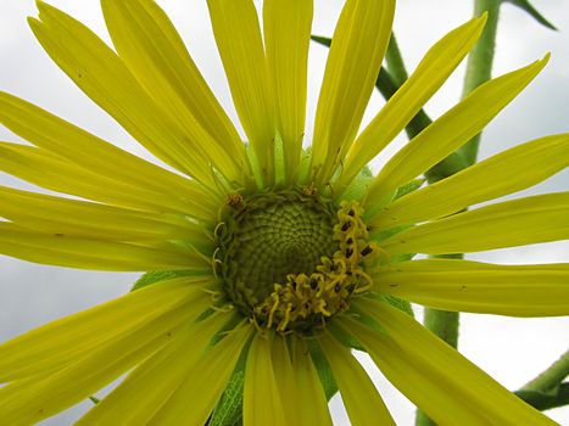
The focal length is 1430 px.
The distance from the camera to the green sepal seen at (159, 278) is 23.6 centimetres.
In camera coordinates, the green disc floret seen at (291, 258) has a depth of 23.4 centimetres.
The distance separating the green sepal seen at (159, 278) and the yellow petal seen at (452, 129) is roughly 5.4 centimetres.
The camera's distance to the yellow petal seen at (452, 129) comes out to 23.3 centimetres.
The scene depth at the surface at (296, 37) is 22.7 centimetres.
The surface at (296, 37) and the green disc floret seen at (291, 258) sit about 3.6 centimetres from each other.
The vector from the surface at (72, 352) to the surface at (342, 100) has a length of 6.1 centimetres.
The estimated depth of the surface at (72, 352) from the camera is 21.4 centimetres.
